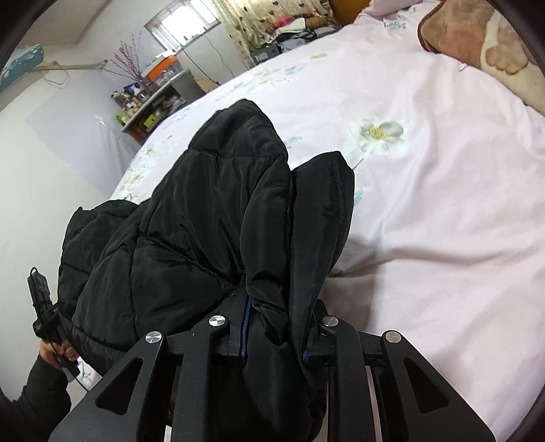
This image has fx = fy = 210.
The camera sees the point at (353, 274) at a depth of 189 mm.
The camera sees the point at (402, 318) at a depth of 141 mm.
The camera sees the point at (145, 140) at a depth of 1631 mm.
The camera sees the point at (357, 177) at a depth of 239 mm.
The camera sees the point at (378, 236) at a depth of 189 mm.
